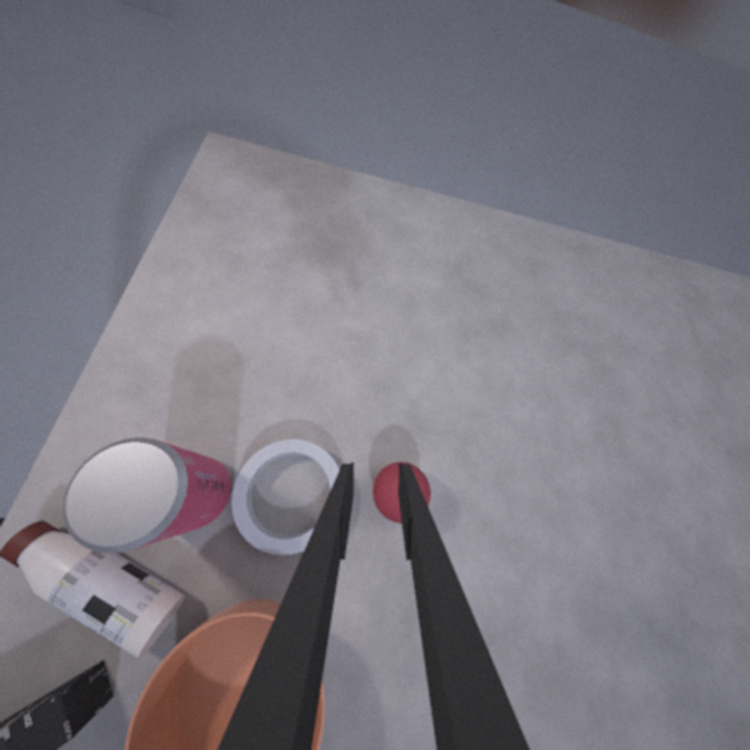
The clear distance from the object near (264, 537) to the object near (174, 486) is 0.6 cm.
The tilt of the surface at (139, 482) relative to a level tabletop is 0°.
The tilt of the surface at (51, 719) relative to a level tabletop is 0°.
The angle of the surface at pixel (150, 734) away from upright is 7°.
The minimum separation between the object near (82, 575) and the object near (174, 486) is 3.1 cm.
